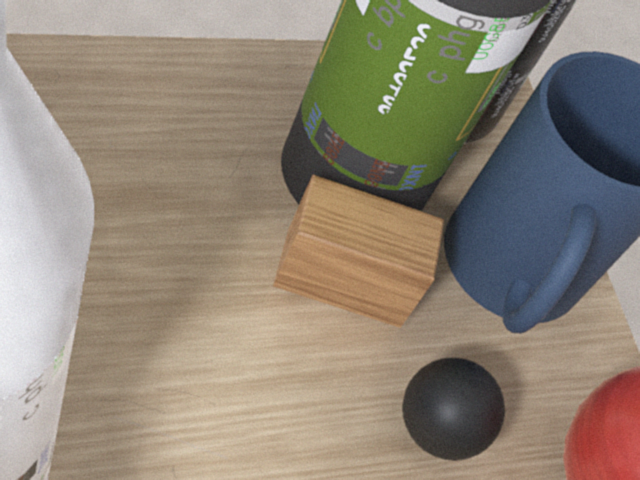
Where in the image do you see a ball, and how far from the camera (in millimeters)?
[453, 408], 429 millimeters

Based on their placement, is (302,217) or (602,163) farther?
(602,163)

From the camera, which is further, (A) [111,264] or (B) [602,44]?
(B) [602,44]

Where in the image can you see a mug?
[554,194]

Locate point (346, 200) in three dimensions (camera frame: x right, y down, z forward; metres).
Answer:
(0.011, -0.017, 0.463)

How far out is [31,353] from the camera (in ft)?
0.842

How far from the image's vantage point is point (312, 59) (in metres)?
0.567

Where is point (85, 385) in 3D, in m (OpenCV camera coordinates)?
(-0.095, 0.059, 0.435)

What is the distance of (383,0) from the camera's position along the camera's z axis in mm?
406

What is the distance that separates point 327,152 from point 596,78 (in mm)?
123

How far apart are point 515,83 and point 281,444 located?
0.694ft

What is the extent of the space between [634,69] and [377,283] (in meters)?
0.145

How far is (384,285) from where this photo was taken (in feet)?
1.527

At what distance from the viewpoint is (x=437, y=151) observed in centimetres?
46.3

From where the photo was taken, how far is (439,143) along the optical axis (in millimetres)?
458

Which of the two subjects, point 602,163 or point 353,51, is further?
point 602,163

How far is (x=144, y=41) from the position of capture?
0.543 metres

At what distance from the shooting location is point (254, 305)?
0.477 meters

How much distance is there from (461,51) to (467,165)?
154mm
